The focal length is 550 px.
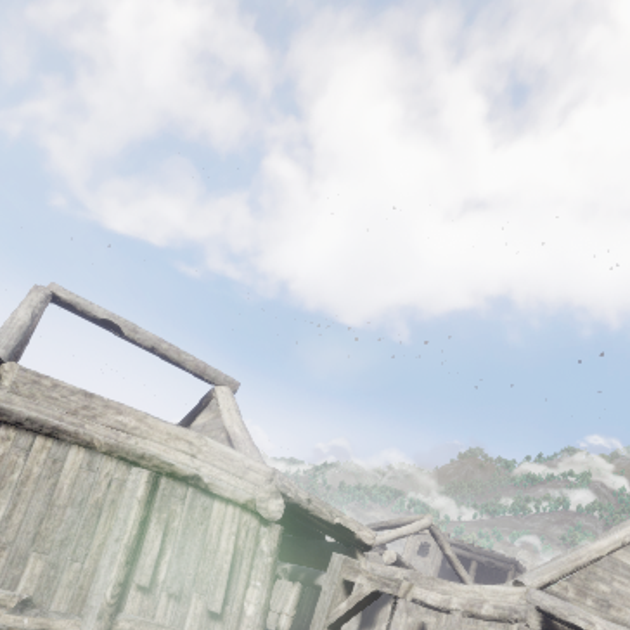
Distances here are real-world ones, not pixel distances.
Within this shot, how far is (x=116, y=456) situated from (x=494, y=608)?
9.78 m

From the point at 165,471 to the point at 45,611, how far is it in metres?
2.47

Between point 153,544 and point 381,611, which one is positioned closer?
point 153,544

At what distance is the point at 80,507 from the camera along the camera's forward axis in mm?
7454

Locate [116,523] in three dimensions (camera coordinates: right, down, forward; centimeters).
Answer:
(-290, 309, 761)

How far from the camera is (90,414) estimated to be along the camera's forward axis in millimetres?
7975

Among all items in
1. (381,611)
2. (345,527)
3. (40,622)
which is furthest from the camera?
(381,611)

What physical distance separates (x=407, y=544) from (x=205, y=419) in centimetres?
2708

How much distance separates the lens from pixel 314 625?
6606mm

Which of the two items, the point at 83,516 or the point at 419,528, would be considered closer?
the point at 83,516

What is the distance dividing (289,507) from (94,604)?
3.51m

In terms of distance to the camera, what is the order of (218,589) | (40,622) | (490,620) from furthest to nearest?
(490,620), (218,589), (40,622)

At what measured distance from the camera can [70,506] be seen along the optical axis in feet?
24.2

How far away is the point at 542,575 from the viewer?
41.0ft

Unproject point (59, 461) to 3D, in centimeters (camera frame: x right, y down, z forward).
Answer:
(-364, 213, 754)

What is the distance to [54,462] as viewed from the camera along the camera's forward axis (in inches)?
295

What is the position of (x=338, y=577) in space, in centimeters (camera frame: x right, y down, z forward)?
(30, 345, 674)

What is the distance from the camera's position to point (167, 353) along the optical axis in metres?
13.6

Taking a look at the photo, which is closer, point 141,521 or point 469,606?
point 141,521

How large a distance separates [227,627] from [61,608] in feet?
8.21

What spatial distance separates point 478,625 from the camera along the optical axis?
40.6ft

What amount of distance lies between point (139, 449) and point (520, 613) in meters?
9.39

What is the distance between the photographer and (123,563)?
24.3ft
